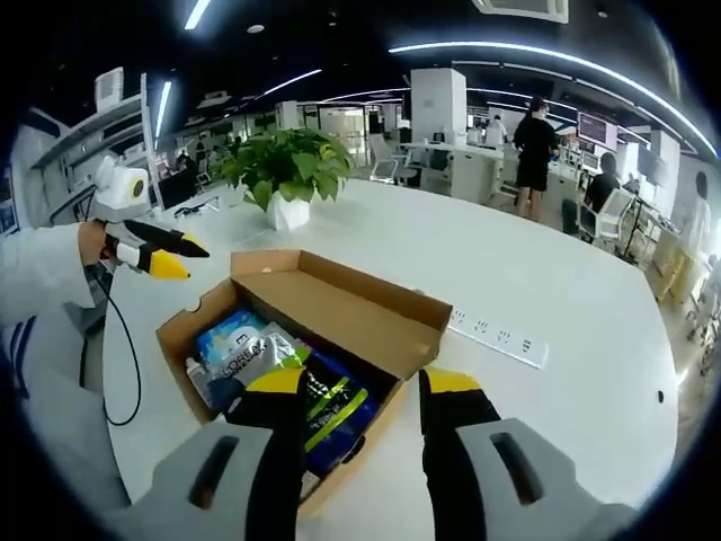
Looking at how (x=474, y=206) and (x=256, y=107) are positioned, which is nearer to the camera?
(x=474, y=206)

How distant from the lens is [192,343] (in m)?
0.278

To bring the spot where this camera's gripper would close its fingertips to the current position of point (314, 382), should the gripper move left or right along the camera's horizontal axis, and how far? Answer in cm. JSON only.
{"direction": "left", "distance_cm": 5.4}

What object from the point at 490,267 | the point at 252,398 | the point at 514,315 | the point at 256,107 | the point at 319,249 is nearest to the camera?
the point at 252,398

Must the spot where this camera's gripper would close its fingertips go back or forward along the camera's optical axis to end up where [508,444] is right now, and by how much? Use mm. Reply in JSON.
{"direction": "back", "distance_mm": 84}

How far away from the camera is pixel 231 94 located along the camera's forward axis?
13.495 feet

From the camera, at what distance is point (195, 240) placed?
261 mm

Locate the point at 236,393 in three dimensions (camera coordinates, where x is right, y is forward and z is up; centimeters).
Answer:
(-12.8, 19.1, -12.9)

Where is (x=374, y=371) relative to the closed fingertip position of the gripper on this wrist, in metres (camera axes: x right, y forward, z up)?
(0.000, 0.074, -0.040)

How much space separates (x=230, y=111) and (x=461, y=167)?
611.7 centimetres

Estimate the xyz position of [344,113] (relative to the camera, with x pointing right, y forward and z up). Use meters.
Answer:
(-0.470, 5.275, 4.012)

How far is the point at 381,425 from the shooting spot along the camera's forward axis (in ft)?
0.560

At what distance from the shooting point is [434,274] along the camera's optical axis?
457mm

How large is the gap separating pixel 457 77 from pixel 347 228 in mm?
5613

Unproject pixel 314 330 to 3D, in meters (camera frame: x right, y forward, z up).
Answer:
(-0.050, 0.241, -0.067)

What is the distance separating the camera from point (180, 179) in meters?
2.068

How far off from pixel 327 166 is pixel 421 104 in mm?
5246

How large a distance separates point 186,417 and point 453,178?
10.464 feet

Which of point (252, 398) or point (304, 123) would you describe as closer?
point (252, 398)

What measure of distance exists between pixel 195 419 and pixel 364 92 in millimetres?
6567

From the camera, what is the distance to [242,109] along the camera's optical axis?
490.2 centimetres

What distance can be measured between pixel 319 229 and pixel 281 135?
0.922ft

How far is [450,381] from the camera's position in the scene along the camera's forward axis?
0.086 metres

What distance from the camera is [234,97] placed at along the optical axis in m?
4.345

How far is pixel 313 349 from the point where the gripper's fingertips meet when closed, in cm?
13.0

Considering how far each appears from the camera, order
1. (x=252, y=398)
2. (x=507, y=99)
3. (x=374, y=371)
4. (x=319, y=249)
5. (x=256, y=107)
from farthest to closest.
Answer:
(x=256, y=107) > (x=507, y=99) > (x=319, y=249) > (x=374, y=371) > (x=252, y=398)

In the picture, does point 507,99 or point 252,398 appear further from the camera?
point 507,99
